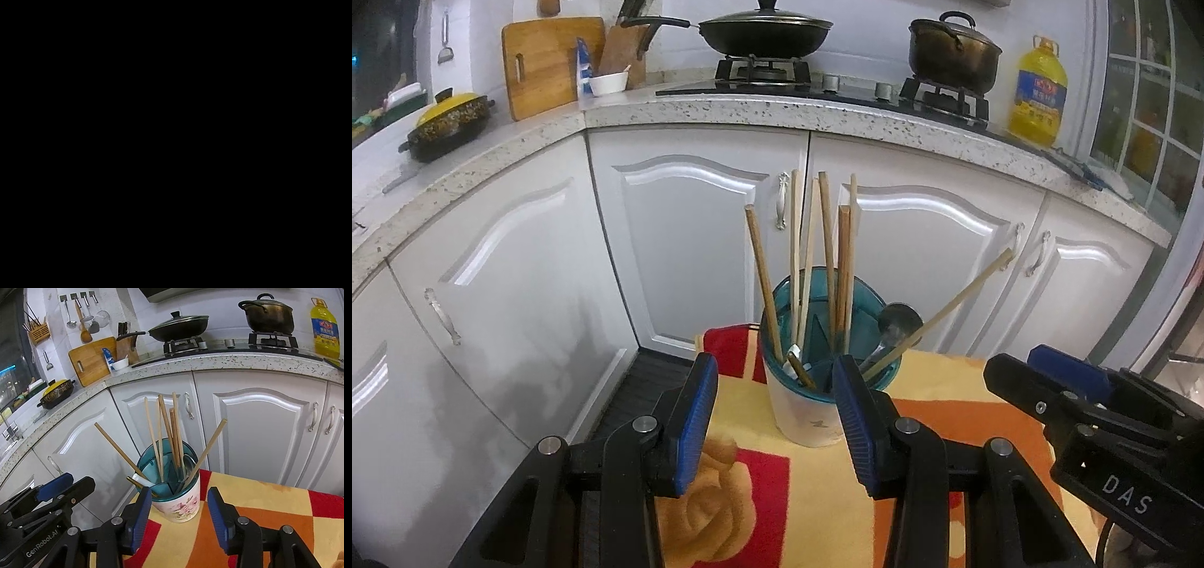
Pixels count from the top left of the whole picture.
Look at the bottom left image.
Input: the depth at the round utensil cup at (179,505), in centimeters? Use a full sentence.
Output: The round utensil cup at (179,505) is at a depth of 23.4 cm.
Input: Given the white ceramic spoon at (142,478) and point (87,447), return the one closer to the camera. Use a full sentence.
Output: Measured from the camera, the closer of the white ceramic spoon at (142,478) and point (87,447) is the white ceramic spoon at (142,478).
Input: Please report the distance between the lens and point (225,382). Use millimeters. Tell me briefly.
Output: Along the camera's viewing axis, point (225,382) is 458 mm out.
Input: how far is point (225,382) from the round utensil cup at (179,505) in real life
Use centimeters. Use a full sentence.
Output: The vector from the round utensil cup at (179,505) to point (225,382) has a length of 38.7 cm.
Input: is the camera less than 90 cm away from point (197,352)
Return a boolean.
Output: True
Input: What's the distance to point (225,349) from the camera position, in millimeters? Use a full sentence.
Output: The estimated depth of point (225,349) from the camera is 456 mm.
